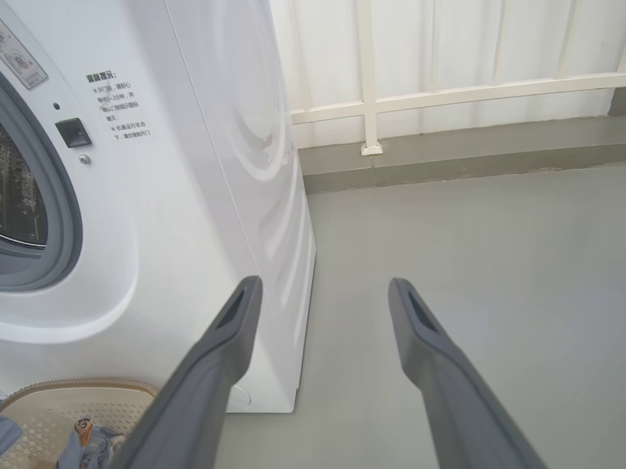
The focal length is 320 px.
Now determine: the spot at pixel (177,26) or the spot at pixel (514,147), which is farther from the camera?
The spot at pixel (514,147)
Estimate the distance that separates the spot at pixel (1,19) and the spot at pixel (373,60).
~35.6 in
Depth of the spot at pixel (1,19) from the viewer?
~8.0 in
